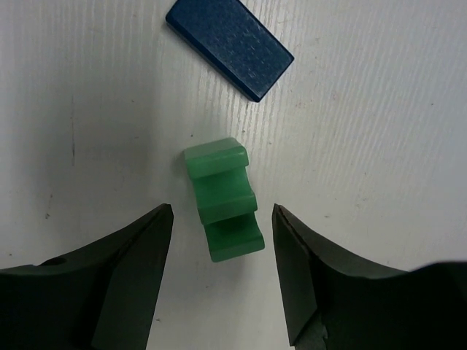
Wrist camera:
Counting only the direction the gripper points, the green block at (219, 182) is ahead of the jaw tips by 0.9 centimetres.
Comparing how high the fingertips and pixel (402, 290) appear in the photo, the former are higher.
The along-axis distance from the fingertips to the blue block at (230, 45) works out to 5.5 centimetres.
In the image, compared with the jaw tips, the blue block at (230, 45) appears higher.
